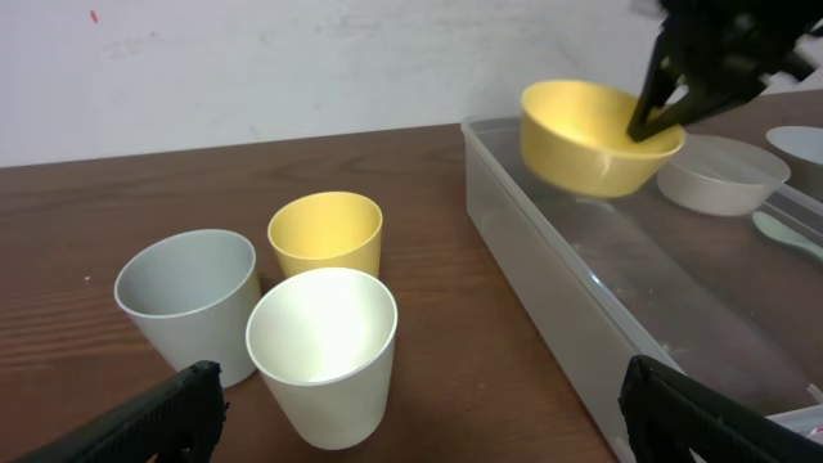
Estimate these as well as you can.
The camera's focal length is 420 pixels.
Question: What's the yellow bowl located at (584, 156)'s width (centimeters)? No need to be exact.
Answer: 10 cm

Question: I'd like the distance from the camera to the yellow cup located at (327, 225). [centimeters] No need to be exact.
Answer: 32 cm

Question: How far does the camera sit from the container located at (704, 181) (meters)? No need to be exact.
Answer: 0.40 m

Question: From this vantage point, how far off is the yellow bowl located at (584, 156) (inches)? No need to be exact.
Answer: 12 in

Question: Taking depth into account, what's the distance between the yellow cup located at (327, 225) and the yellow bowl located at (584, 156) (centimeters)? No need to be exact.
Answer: 19 cm

